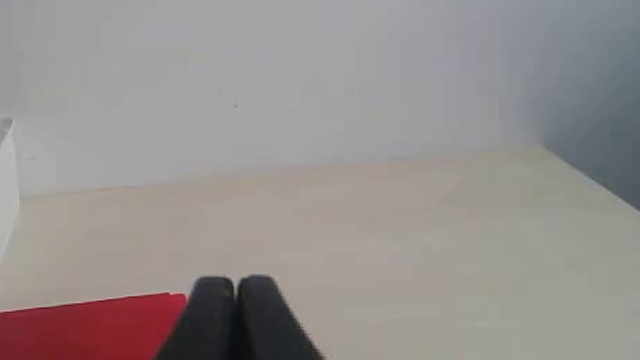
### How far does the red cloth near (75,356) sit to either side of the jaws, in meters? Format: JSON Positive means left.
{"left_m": 0.100}

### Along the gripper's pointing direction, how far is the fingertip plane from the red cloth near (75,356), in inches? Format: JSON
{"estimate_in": 10.6}

